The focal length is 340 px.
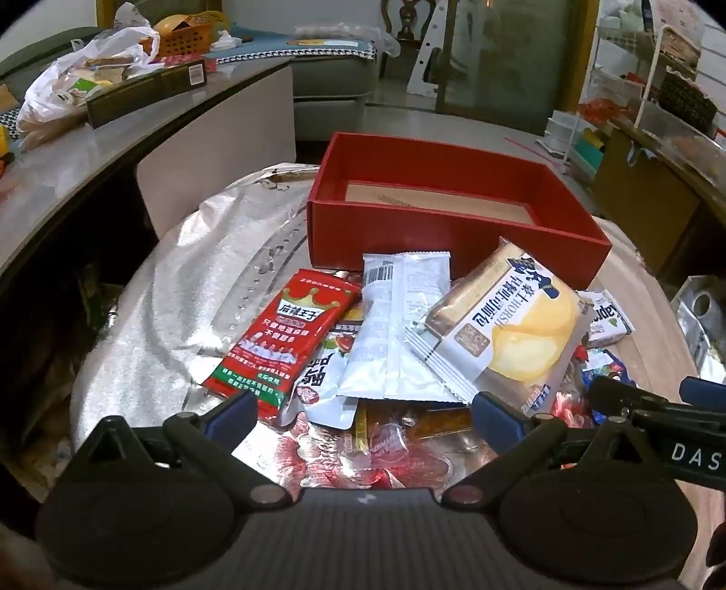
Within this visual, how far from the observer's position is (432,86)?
184.3 cm

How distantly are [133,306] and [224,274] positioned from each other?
93 mm

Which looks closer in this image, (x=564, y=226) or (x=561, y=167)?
(x=564, y=226)

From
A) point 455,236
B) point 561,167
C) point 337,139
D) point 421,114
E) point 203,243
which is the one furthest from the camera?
point 421,114

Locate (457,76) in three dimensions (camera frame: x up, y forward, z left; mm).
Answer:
(1347, 1506, -518)

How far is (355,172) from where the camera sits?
1.339ft

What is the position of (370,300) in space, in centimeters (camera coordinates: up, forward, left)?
(1.1, 23.0, -0.4)

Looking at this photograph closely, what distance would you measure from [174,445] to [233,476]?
2.5 cm

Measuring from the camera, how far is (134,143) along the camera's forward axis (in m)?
0.232

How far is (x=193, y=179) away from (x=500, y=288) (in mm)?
369

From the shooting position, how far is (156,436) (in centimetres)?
7.8

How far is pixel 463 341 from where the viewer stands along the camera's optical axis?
0.591 feet

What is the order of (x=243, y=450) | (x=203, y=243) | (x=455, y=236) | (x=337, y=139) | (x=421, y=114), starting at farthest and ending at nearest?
(x=421, y=114)
(x=337, y=139)
(x=203, y=243)
(x=455, y=236)
(x=243, y=450)

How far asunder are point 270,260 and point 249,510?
0.892 feet

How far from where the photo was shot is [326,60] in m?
0.684

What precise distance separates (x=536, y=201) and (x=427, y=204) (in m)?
0.158

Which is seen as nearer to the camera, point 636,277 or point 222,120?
point 636,277

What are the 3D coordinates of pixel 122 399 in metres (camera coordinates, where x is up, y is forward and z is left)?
(-0.063, 0.202, 0.184)

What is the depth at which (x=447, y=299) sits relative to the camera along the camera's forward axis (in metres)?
0.200

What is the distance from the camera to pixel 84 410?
18.7 centimetres

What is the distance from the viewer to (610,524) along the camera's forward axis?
40mm

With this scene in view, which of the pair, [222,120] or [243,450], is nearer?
[243,450]

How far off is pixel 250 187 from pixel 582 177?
1.451 meters
